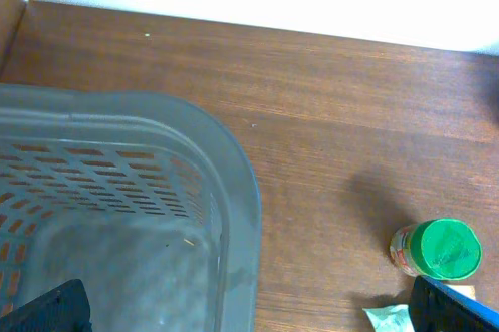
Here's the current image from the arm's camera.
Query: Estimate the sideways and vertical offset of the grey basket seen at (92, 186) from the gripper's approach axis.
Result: The sideways and vertical offset from the gripper's axis to the grey basket seen at (92, 186) is 14.8 centimeters to the left and 6.6 centimeters down.
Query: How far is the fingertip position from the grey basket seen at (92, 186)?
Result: About 25.8 centimeters from the grey basket seen at (92, 186).
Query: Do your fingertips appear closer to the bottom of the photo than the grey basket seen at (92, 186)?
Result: Yes.
